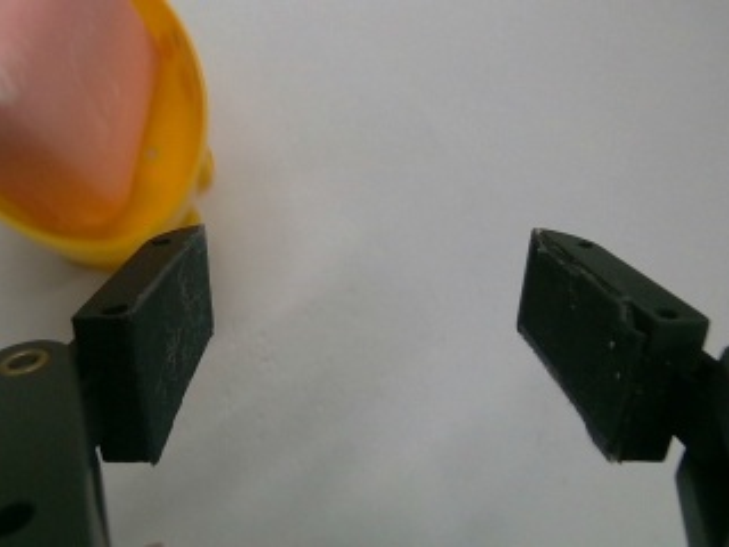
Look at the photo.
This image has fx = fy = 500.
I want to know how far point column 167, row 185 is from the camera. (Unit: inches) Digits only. 5.5
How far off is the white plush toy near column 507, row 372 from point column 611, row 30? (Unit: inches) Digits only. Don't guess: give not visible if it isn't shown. not visible
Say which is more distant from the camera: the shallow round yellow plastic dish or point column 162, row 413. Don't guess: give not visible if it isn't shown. shallow round yellow plastic dish
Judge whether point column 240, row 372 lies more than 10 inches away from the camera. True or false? False.
